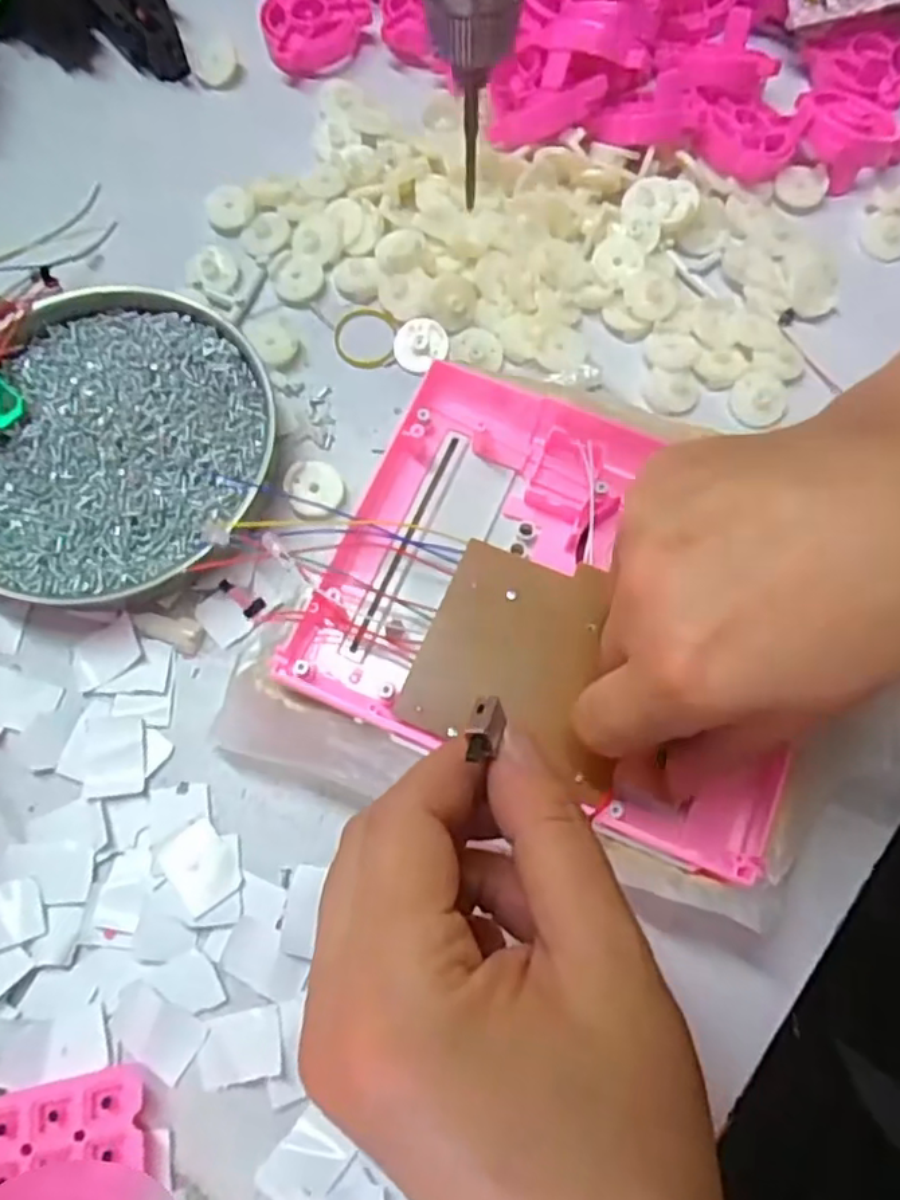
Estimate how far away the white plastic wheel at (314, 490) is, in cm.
32.0
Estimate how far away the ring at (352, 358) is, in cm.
35.1
